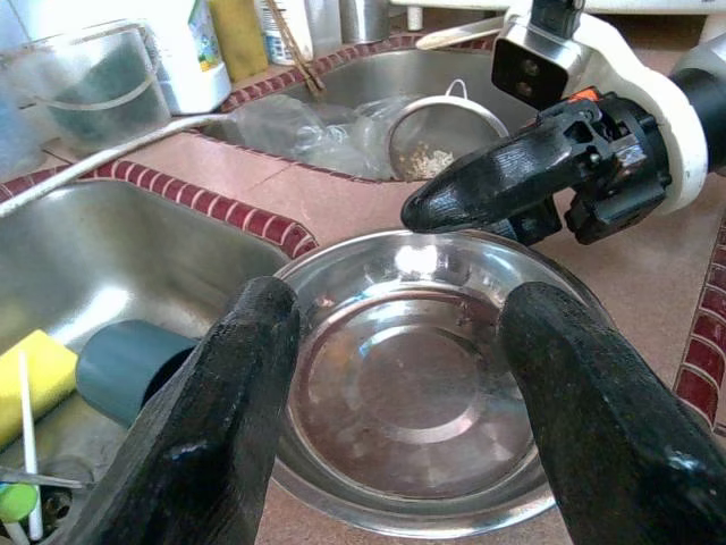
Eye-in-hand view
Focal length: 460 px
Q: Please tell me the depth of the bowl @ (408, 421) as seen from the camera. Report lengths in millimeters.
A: 189 millimeters
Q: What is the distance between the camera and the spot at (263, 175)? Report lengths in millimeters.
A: 364 millimeters
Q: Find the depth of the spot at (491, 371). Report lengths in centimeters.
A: 20.0 centimeters
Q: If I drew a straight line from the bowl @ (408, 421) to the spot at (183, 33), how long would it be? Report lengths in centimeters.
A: 43.6 centimeters
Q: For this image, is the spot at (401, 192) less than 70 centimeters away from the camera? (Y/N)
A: Y
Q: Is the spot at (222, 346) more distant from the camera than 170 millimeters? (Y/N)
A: N
